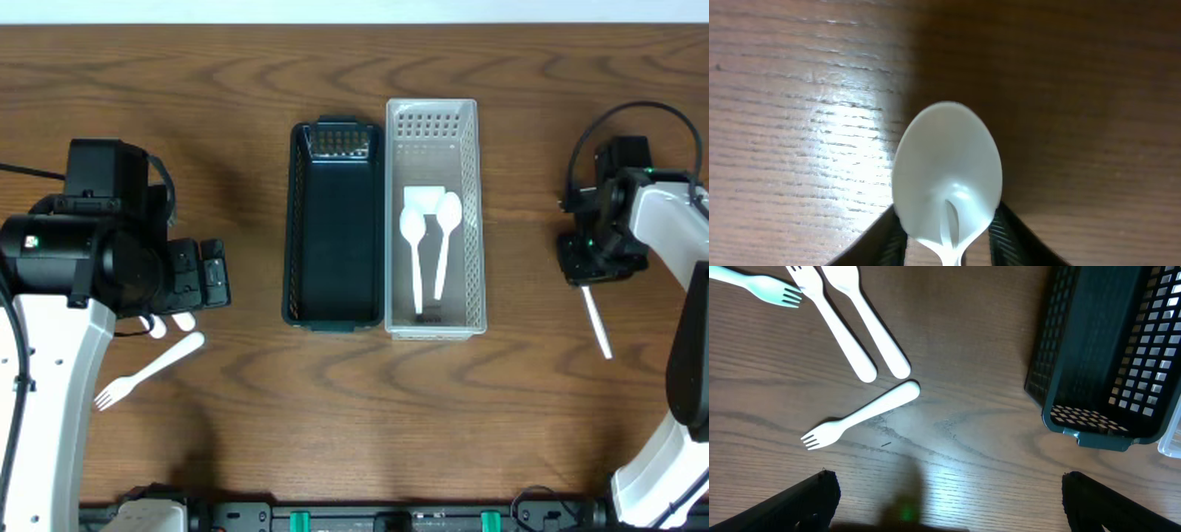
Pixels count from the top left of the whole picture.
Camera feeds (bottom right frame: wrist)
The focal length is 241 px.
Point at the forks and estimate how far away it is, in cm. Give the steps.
Pixel: (860, 414)
Edge pixels: (804, 444), (920, 386)
Size in the image = sqrt((920 - 804)^2 + (444 - 386)^2) = 130 px
Actual size: about 16.3 cm
Depth = focal length * actual size / size in the image = 241 * 16.3 / 130 = 30.2 cm
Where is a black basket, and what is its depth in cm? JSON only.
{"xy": [1106, 354], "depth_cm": 29.4}
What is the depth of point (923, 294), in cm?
26.7
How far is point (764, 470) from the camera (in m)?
0.302
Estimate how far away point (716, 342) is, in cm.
26.3
